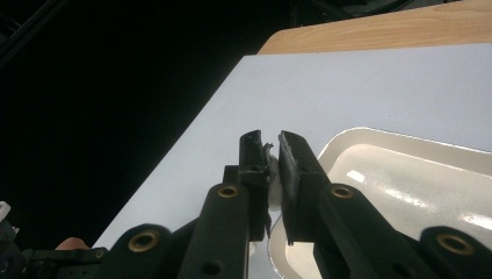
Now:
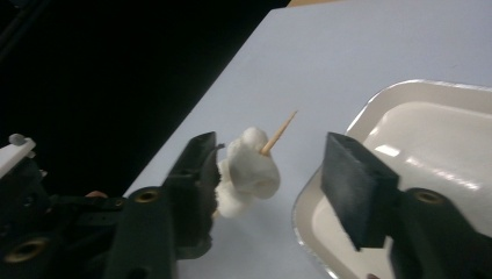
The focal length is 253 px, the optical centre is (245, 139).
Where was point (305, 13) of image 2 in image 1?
[273, 61]
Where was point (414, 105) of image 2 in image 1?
[363, 146]
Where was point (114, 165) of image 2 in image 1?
[86, 203]
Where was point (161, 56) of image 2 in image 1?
[139, 93]
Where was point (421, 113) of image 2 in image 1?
[368, 153]
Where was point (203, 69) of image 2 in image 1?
[180, 104]
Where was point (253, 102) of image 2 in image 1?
[230, 142]
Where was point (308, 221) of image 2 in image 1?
[282, 251]
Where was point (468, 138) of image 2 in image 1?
[402, 175]
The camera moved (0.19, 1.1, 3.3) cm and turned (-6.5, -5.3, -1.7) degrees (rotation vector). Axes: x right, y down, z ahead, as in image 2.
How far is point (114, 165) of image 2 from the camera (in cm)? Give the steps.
In image 1: (86, 203)
Lens distortion: small
Corrected for the turn = (86, 203) rotated by (6.5, 5.3, 1.7) degrees = (118, 167)
Parallax in x = 118 - 114 = 4 px, too small to triangulate
Depth by eye: about 103.2 cm
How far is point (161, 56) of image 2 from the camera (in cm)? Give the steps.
In image 1: (139, 93)
Lens distortion: small
Corrected for the turn = (139, 93) rotated by (6.5, 5.3, 1.7) degrees = (165, 62)
Parallax in y = 62 - 56 = 6 px, too small to triangulate
Depth by eye: about 89.9 cm
